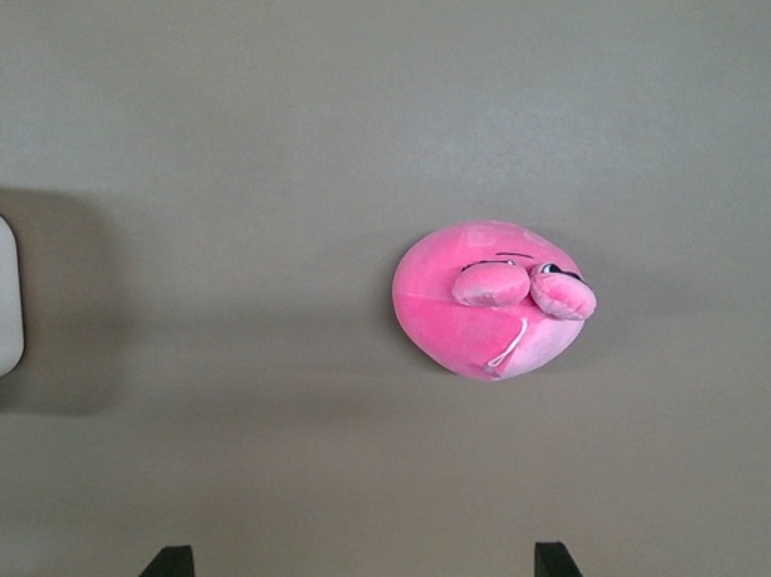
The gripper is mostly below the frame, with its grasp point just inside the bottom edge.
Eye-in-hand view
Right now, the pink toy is 30.6 cm from the gripper tips.
